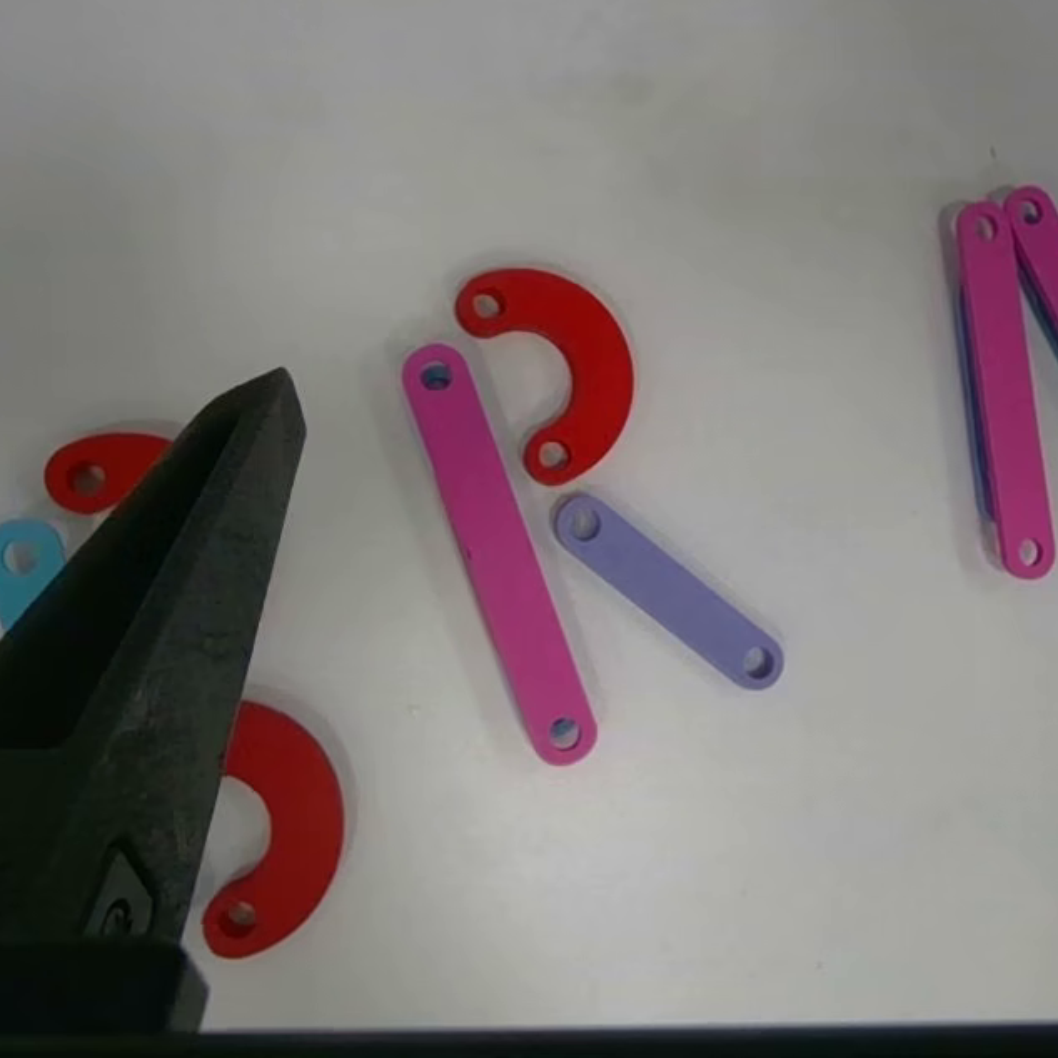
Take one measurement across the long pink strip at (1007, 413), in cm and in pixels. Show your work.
Physical size ≈ 13.1 cm
Endpoints: (979, 202), (1029, 577)
Size in the image = sqrt((1029 - 979)^2 + (577 - 202)^2) = 378 px
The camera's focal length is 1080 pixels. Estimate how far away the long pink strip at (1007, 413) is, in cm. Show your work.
Distance from the camera = focal length * physical size / size in the image = 1080 * 13.1 / 378 = 37.4 cm
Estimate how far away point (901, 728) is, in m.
0.358
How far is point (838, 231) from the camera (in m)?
0.369
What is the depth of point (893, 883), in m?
0.352
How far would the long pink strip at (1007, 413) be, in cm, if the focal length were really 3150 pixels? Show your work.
Distance from the camera = focal length * physical size / size in the image = 3150 * 13.1 / 378 = 109.2 cm
